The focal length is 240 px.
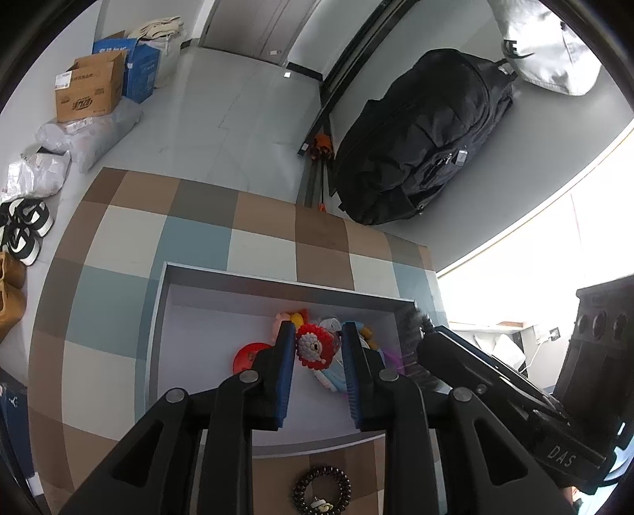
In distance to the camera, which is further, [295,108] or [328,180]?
[295,108]

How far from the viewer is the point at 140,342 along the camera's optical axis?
133mm

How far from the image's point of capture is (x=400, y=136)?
0.361 meters

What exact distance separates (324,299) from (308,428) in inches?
3.99

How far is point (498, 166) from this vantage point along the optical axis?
0.319 metres

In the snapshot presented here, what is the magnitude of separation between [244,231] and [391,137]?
329 millimetres

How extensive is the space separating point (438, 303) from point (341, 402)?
19.9 cm

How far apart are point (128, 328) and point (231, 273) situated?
9.6 cm

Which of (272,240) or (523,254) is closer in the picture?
(272,240)

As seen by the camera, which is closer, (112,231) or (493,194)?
(112,231)

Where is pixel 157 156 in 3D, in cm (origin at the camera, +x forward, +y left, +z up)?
(67.9, 57.9, 41.3)

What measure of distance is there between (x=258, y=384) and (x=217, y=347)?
10.1 cm

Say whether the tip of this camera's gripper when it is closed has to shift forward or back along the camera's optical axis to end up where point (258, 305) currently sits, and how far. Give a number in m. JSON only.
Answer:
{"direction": "forward", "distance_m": 0.037}

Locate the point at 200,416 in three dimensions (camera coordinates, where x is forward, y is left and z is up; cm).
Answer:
(6.4, 3.9, -4.9)

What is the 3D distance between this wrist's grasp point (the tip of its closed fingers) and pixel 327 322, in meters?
0.059

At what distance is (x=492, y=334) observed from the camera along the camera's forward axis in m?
1.182

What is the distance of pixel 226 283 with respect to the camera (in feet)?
0.449

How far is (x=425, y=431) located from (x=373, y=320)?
0.154 m

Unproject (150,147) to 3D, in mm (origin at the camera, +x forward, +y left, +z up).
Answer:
(677, 626, 463)

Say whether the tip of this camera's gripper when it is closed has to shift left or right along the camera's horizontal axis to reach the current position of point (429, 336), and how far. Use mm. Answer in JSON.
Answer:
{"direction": "right", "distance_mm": 55}

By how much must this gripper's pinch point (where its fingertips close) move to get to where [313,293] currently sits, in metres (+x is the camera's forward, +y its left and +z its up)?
(0.028, 0.002, 0.020)

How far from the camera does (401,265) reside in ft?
0.981

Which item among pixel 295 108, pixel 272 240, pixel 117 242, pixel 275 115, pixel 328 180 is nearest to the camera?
pixel 117 242

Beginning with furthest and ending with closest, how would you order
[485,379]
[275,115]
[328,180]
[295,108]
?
[295,108]
[275,115]
[328,180]
[485,379]

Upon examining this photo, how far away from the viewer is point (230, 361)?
160 mm

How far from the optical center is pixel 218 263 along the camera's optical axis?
7.59 inches

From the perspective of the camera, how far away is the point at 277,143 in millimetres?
1010
